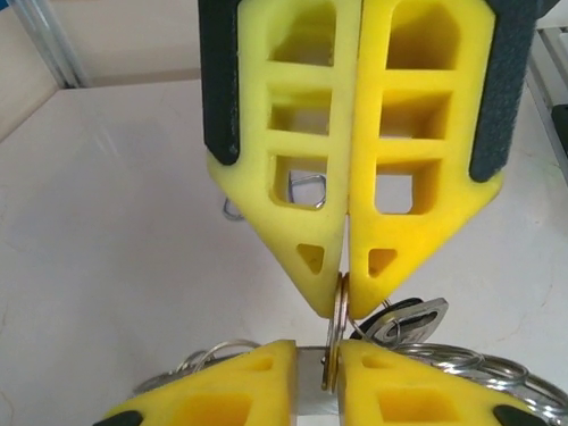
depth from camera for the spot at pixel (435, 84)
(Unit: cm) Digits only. 6.7
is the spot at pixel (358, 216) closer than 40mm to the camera No
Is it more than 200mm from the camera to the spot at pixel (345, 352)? No
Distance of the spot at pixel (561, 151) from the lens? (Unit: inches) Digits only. 16.2
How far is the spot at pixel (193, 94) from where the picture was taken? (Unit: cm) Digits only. 64.4
